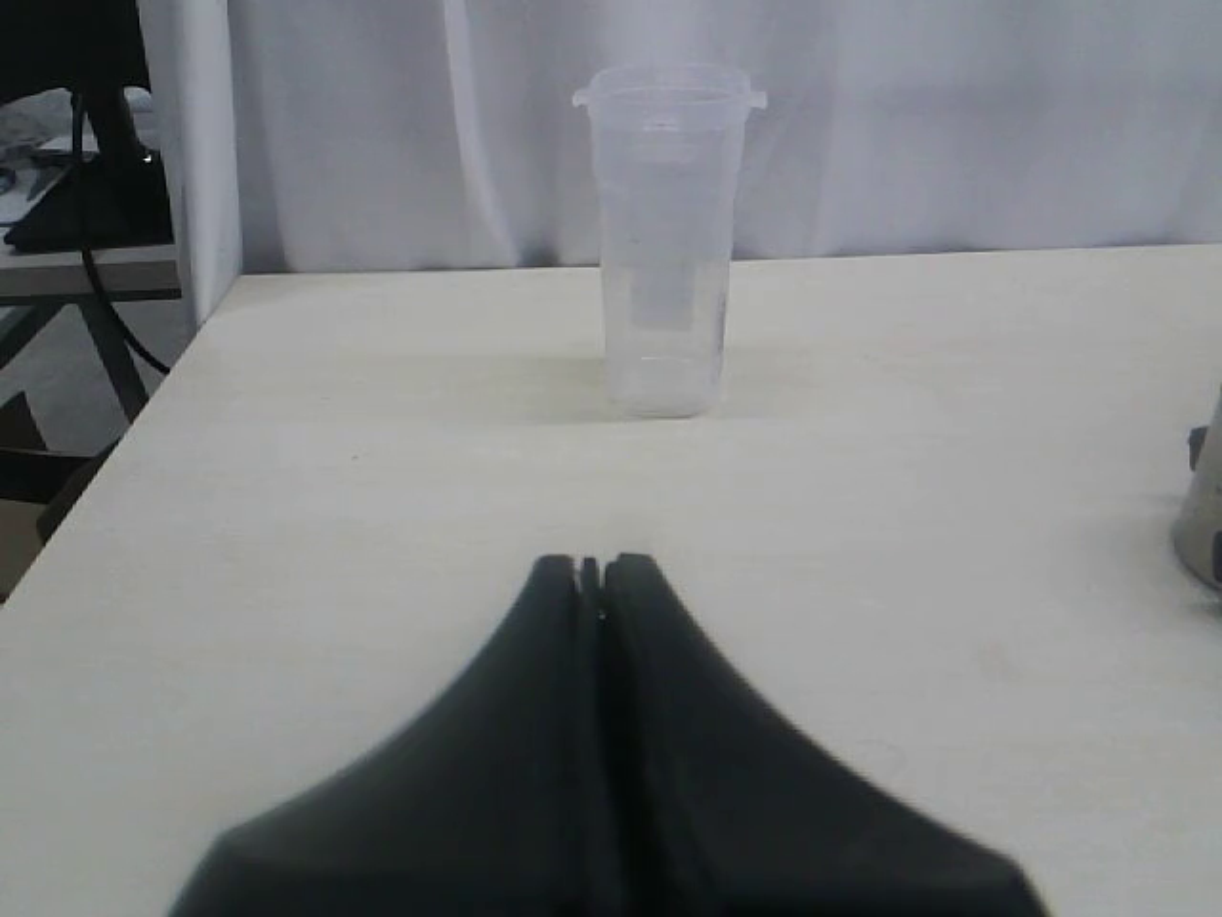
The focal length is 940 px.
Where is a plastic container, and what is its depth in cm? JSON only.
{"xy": [669, 125], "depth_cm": 42.0}
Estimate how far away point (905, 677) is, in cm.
35.7
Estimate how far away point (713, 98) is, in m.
0.457
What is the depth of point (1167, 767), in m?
0.321
